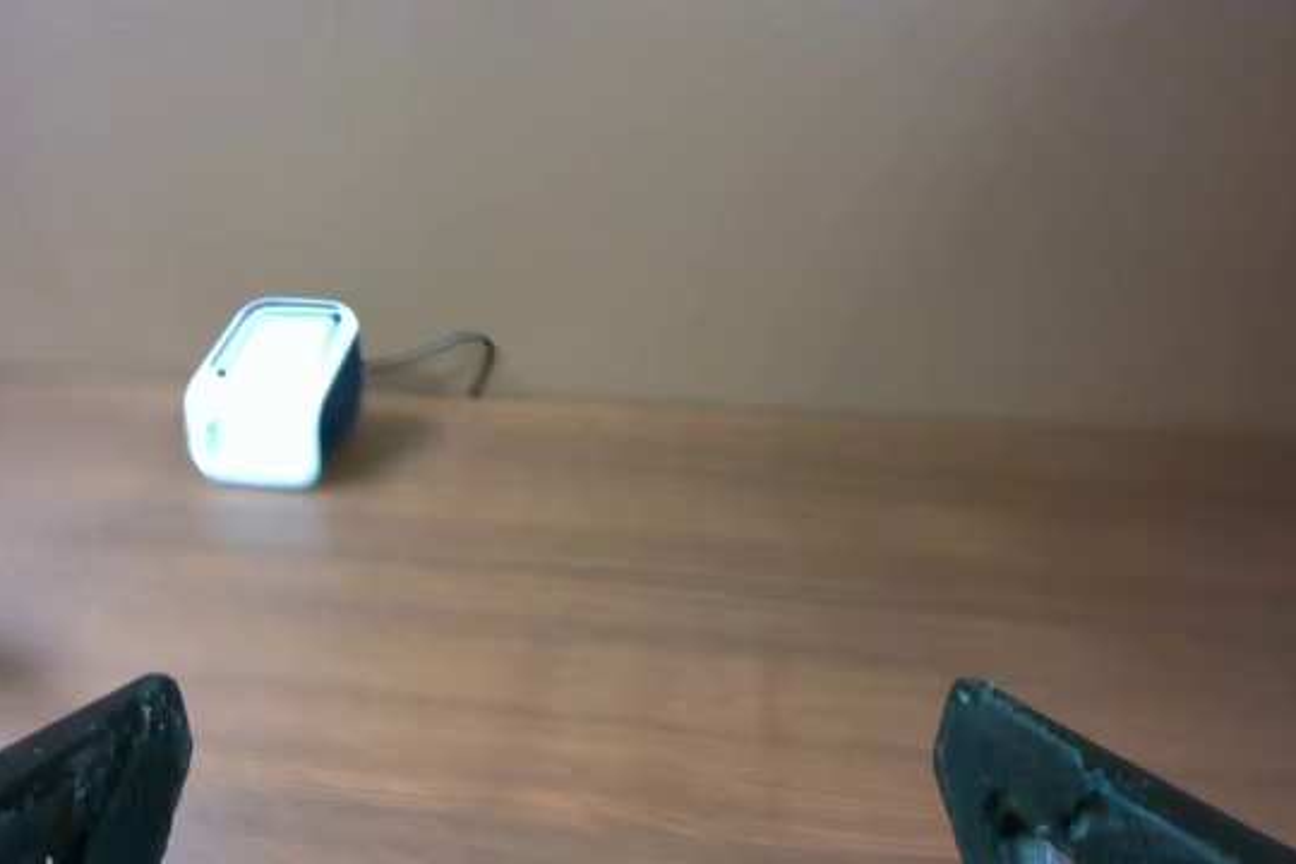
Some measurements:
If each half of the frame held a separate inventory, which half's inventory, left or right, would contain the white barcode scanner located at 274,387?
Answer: left
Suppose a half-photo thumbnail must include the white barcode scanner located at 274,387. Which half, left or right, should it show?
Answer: left
